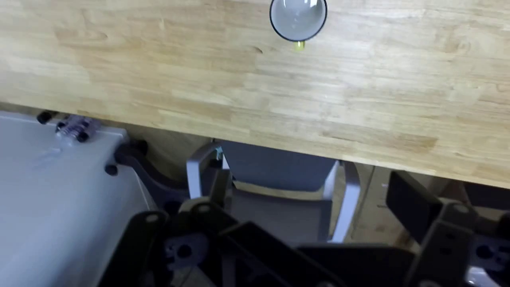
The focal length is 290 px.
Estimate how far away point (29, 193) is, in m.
1.485
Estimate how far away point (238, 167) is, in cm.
123.4
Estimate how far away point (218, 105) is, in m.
0.759
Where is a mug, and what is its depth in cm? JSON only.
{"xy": [298, 16], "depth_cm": 56.5}
